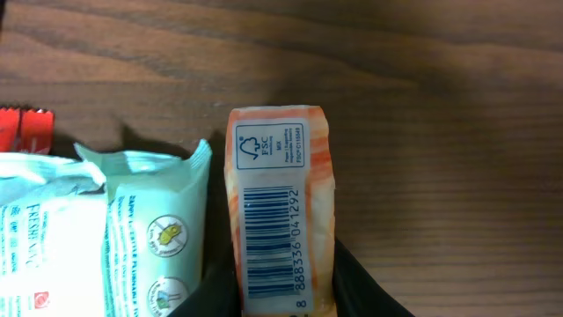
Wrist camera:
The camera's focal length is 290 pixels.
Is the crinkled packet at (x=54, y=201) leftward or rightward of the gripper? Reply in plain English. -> With respect to the fingers, the crinkled packet at (x=54, y=201) is located on the left.
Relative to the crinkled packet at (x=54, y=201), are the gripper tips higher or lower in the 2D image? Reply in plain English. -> The gripper tips are lower in the 2D image.
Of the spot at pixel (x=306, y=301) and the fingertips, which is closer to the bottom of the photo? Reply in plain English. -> The spot at pixel (x=306, y=301) is nearer the bottom of the photo than the fingertips.
